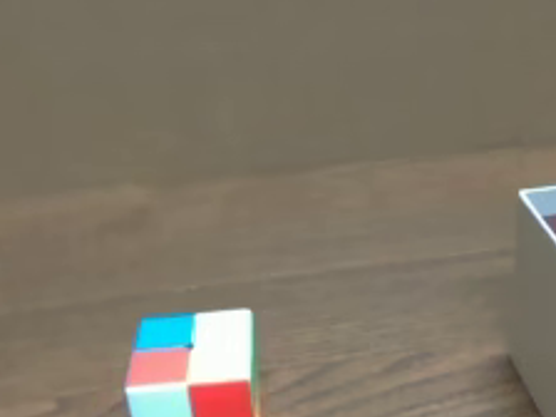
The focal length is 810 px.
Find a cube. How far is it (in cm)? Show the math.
Location: (189, 383)
Edges: (128, 398), (257, 390)
Size in the image = √((257 − 128)² + (398 − 390)²) = 129 px
Real size ≈ 5.0 cm
Distance = focal length × real size ÷ size in the image = 810 × 5.0 ÷ 129 = 31.4 cm
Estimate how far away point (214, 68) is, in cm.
57.1
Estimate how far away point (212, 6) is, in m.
0.550
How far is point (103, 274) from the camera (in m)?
0.490
